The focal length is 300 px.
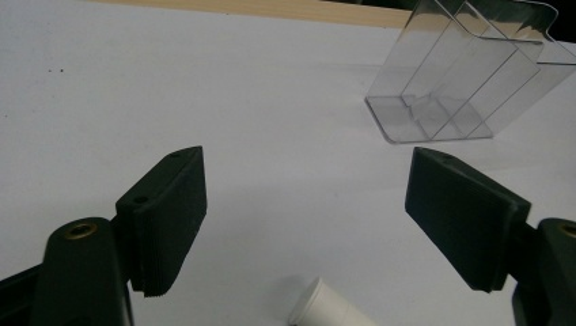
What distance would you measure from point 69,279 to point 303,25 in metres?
0.342

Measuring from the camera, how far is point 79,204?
0.166 metres

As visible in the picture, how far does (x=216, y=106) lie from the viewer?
0.766ft

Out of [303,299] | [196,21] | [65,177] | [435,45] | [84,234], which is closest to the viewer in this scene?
[84,234]

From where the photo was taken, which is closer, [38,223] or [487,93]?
[38,223]

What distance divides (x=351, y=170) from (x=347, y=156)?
1.3 centimetres

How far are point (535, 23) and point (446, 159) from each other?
0.246 meters

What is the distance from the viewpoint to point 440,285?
18.5 cm

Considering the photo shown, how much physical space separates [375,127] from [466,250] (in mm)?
192

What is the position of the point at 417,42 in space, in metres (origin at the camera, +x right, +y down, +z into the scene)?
(0.095, -0.088, 0.214)

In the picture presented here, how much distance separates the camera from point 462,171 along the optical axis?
0.269 feet

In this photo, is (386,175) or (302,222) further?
(386,175)

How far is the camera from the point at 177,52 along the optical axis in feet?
0.859

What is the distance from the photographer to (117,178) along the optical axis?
0.592 feet

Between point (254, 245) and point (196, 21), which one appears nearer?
point (254, 245)

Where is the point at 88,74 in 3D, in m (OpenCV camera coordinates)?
(-0.153, -0.069, 0.225)

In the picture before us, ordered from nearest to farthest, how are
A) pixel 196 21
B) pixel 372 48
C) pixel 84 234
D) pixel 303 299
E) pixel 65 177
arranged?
pixel 84 234
pixel 303 299
pixel 65 177
pixel 196 21
pixel 372 48

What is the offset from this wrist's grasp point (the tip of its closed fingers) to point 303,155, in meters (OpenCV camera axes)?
(0.002, -0.008, 0.112)

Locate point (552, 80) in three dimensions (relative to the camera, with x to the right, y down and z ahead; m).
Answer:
(0.202, -0.063, 0.224)

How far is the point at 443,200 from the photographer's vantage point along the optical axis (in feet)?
0.284

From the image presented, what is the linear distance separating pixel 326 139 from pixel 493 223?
172 mm

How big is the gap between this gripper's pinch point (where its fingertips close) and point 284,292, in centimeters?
8.7

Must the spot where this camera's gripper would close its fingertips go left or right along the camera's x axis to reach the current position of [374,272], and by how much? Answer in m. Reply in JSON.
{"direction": "right", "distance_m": 0.043}

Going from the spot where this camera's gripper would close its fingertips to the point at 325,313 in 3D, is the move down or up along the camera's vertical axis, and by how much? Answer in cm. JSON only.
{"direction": "down", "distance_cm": 6.9}

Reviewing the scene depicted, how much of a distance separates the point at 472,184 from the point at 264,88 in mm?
206

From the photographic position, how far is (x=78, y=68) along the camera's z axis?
225 millimetres

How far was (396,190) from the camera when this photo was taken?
0.223 meters
